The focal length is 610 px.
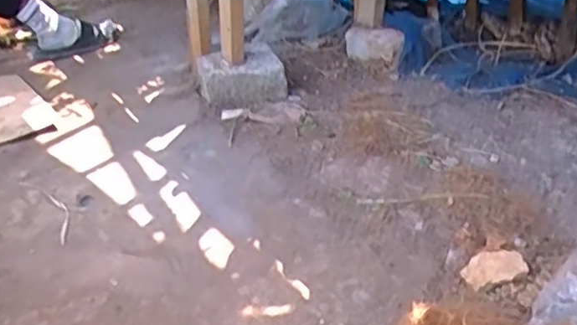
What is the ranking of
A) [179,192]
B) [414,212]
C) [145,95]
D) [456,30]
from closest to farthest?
[414,212] → [179,192] → [145,95] → [456,30]

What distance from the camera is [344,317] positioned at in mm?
912

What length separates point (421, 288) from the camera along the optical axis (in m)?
0.933

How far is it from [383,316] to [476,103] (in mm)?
702

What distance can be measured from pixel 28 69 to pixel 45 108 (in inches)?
12.63

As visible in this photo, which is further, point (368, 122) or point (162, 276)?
point (368, 122)

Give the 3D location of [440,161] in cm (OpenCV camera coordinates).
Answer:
(30.2, -0.3, 121.8)

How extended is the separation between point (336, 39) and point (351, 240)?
3.079ft

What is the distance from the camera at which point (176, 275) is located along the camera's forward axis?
991mm

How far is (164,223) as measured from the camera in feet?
3.673

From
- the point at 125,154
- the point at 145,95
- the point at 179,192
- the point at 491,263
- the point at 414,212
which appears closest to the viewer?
the point at 491,263

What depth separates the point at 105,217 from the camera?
1.133 m

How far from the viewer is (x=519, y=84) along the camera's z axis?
57.48 inches

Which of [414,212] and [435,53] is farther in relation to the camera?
[435,53]

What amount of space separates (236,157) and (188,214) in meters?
0.208

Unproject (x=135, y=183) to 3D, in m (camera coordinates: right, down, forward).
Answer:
(-0.307, 0.043, 1.218)

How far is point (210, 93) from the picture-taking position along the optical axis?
1.466 m

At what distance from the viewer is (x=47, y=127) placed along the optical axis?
143.1cm

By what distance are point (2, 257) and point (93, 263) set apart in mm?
162

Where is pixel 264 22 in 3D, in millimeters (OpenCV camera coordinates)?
(-75, -433, 1884)

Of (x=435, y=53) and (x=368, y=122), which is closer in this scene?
(x=368, y=122)

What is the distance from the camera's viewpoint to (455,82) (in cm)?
150.2

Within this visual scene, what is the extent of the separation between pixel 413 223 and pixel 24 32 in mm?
1443
